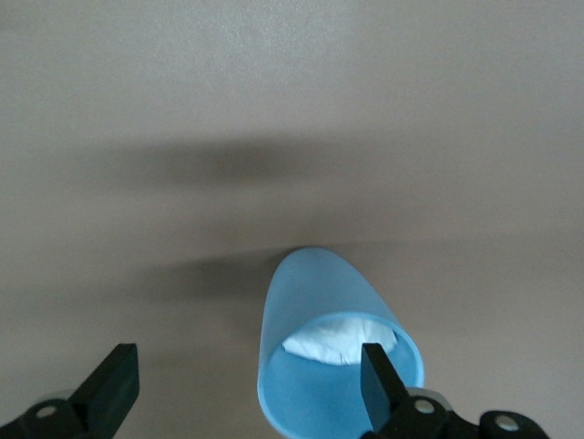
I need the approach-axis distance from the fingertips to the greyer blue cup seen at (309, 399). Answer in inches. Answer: 1.9 inches in the pointing direction.
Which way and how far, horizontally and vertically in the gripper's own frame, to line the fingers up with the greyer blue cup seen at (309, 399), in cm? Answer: The in-plane displacement from the gripper axis to the greyer blue cup seen at (309, 399) amounts to 3.0 centimeters to the right and 5.2 centimeters down.
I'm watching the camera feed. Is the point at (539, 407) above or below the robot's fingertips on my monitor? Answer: In the photo, the point at (539, 407) is below the robot's fingertips.
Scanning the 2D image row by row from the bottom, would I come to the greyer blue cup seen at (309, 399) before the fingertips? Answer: Yes.
